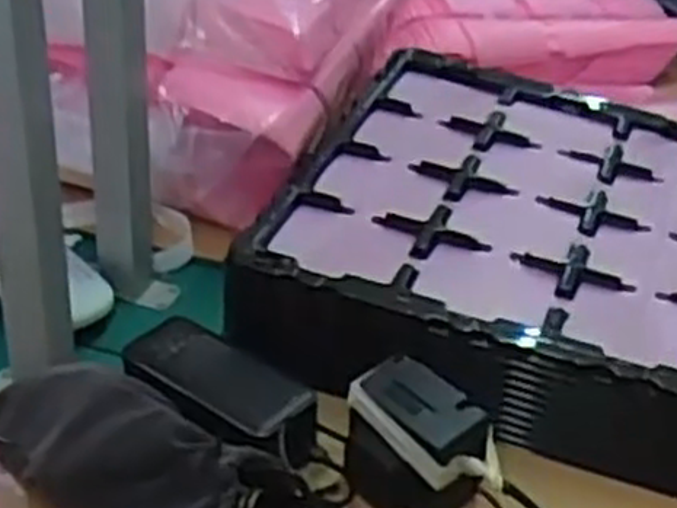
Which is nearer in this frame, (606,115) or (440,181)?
(440,181)

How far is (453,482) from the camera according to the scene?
62.5 cm

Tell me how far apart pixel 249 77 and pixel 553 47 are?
41.9cm

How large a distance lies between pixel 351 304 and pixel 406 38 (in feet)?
1.57

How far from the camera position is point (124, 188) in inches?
31.41

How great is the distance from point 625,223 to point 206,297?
32.5 centimetres

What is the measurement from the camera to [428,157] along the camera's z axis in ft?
2.78

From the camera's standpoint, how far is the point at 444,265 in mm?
724

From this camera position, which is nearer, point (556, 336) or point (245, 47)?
point (556, 336)

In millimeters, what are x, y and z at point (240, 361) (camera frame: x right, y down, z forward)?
(-62, 69, 693)

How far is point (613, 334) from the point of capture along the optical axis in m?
0.68

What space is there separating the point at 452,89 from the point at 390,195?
18.2cm

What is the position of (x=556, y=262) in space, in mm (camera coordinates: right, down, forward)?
(154, 6, 743)

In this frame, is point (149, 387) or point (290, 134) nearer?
point (149, 387)

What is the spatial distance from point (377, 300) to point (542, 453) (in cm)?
14.4

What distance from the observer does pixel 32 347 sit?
0.68 metres

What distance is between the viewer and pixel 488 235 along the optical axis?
76.4cm

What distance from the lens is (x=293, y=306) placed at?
69.7cm

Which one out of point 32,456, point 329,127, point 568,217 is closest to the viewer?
point 32,456

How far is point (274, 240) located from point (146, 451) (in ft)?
0.58

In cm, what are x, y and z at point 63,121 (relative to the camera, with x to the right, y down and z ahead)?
(-20.6, -9.9, 81.9)

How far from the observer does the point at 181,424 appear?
636 millimetres

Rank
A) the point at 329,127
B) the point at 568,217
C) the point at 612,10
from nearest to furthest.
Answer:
the point at 568,217, the point at 329,127, the point at 612,10
